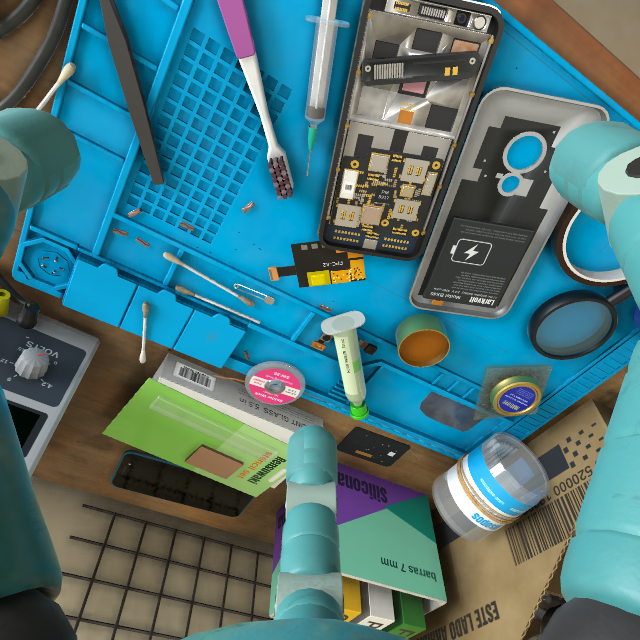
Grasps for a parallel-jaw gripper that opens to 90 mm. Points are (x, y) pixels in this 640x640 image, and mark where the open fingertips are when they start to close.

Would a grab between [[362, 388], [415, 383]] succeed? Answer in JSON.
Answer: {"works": false, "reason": "finger_hits_object"}

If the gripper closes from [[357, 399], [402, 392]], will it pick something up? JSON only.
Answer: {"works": false, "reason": "finger_hits_object"}

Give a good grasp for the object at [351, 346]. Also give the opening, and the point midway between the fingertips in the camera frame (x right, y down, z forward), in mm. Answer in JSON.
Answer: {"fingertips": [[327, 367], [376, 361]], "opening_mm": 39, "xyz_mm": [26, 36, 396]}

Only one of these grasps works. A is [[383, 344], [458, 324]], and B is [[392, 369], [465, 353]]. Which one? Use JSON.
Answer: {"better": "A", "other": "slips"}

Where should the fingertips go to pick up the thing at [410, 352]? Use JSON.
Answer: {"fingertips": [[382, 345], [460, 327]]}

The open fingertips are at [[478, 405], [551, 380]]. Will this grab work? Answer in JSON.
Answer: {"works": true}

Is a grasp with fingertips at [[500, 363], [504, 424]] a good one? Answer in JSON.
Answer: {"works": false, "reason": "blocked"}

